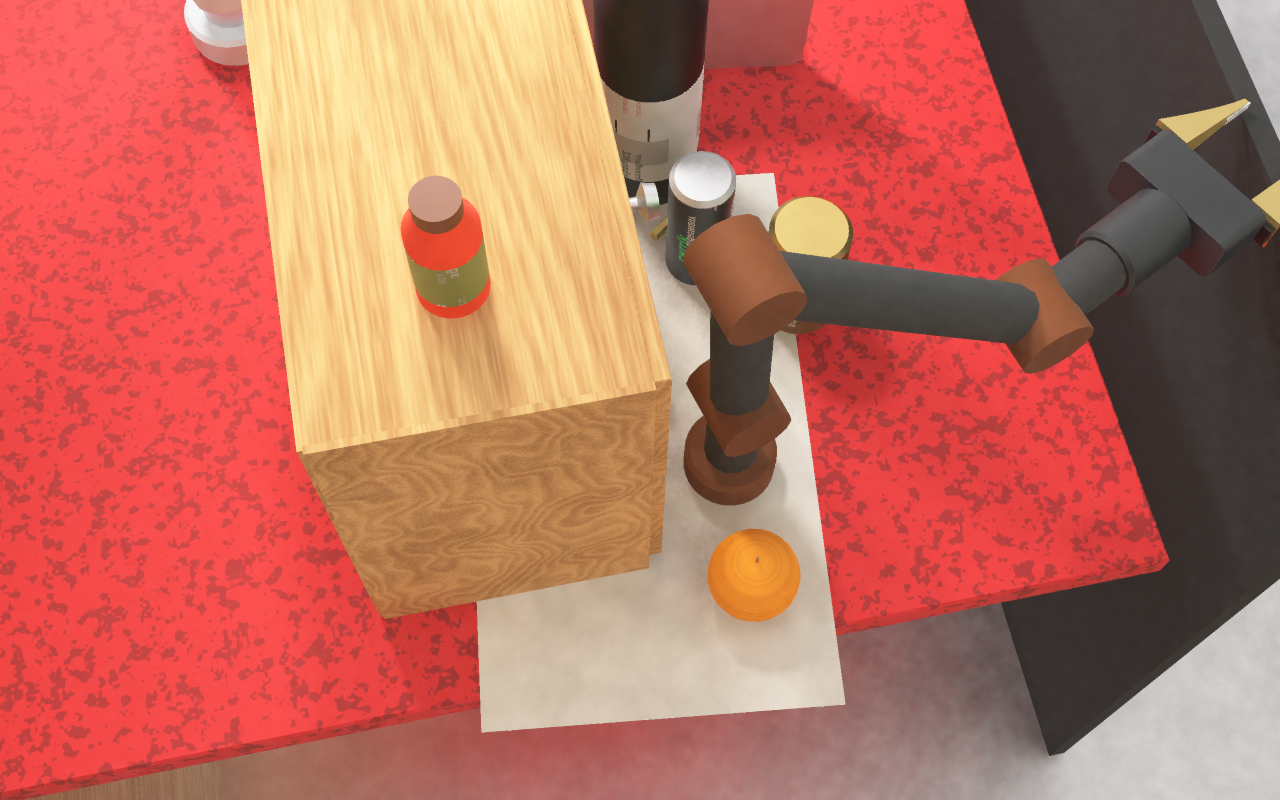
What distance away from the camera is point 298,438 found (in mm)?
904

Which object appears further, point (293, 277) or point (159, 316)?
point (159, 316)

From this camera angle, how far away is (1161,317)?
1416 mm

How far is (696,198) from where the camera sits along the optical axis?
47.54 inches

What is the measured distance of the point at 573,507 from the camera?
1067 millimetres

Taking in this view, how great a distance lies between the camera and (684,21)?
45.18 inches

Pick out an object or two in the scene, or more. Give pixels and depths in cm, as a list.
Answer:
- can (696,204): 120.8 cm

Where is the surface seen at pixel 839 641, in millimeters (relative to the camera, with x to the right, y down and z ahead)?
(263, 318, 2039)

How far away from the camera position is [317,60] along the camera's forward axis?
3.332 ft

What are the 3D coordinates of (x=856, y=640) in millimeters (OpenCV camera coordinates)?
(286, 317, 2040)

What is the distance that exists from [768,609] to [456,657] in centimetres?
24.3

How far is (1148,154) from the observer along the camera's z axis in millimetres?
1147

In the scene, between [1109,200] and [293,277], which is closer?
[293,277]

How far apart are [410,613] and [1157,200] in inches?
25.20

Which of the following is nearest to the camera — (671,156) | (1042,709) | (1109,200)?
(671,156)

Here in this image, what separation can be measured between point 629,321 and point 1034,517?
0.467m

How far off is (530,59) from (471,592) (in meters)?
0.413

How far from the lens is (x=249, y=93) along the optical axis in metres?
1.408
